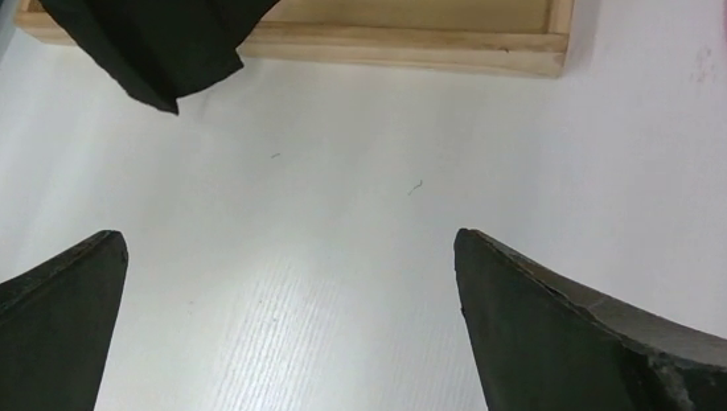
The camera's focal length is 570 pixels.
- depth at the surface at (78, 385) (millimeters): 113
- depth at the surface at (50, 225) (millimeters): 576
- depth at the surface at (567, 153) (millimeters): 490
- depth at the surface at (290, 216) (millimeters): 526
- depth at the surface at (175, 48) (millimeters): 431
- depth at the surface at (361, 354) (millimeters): 488
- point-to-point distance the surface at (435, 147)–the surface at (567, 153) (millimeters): 107
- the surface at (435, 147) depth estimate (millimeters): 513
